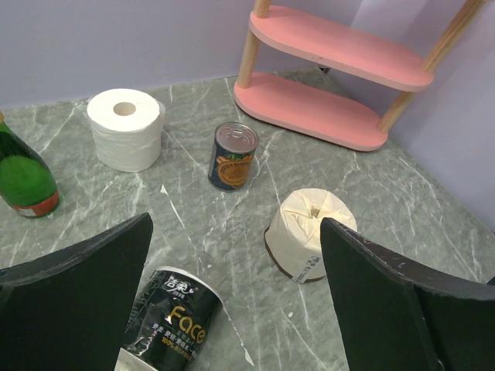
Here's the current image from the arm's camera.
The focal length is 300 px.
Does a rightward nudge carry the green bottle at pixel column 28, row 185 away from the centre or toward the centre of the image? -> Toward the centre.
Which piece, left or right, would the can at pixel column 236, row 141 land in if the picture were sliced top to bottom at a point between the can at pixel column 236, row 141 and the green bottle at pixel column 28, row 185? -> Right.
